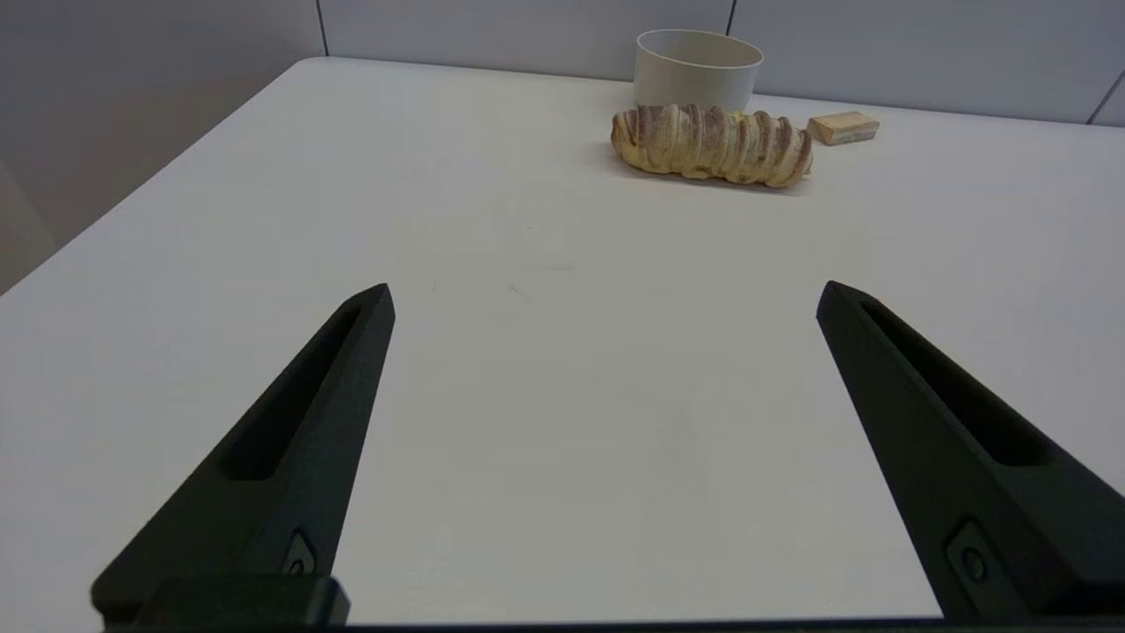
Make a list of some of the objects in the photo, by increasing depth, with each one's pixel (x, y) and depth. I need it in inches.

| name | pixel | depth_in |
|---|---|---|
| brown striped bread | [690, 141] | 16.2 |
| white cup | [702, 69] | 18.1 |
| small wooden block | [834, 129] | 19.4 |

